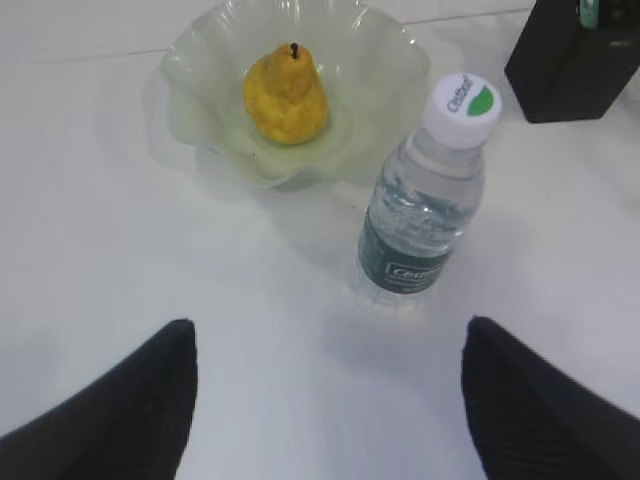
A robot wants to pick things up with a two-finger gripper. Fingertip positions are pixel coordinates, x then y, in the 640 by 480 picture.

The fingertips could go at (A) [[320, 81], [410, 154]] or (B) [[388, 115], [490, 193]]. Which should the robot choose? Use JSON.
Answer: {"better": "B", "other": "finger_hits_object"}

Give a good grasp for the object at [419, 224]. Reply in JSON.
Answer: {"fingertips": [[386, 133], [500, 176]]}

